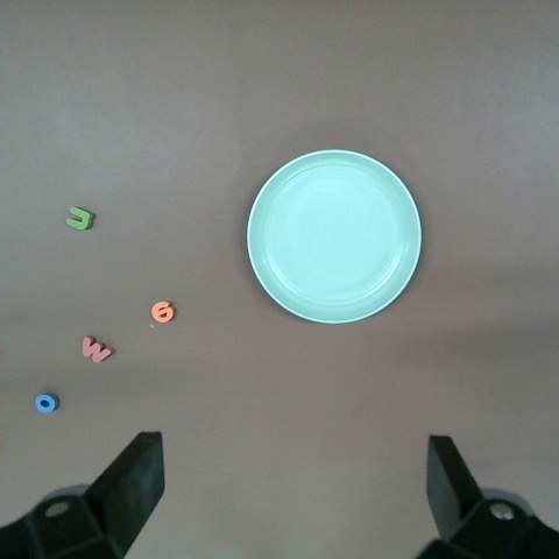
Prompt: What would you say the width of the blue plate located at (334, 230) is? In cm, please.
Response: 19.9cm.

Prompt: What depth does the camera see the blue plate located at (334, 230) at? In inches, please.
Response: 21.0in.

